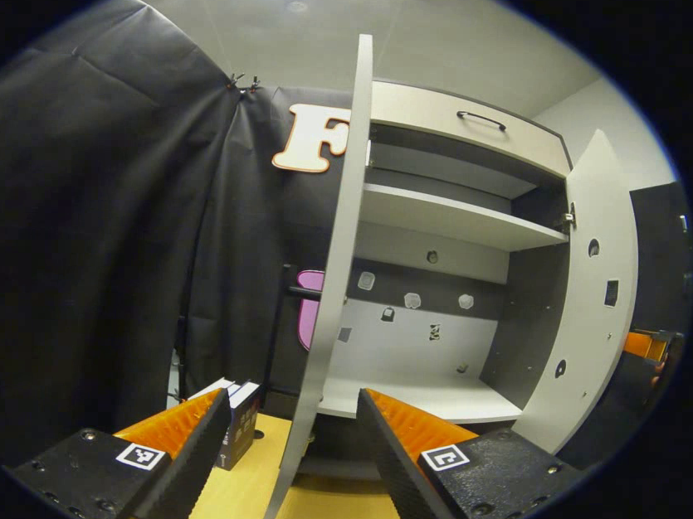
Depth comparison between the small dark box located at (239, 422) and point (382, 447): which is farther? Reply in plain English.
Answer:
Checking the small dark box located at (239, 422) against point (382, 447), the farther from the camera turns out to be the small dark box located at (239, 422).
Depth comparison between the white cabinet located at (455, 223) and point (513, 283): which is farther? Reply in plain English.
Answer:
Checking the white cabinet located at (455, 223) against point (513, 283), the farther from the camera turns out to be point (513, 283).
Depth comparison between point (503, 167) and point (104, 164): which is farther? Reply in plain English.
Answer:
Checking point (503, 167) against point (104, 164), the farther from the camera turns out to be point (503, 167).
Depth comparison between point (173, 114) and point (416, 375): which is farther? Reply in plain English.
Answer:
Checking point (173, 114) against point (416, 375), the farther from the camera turns out to be point (416, 375).
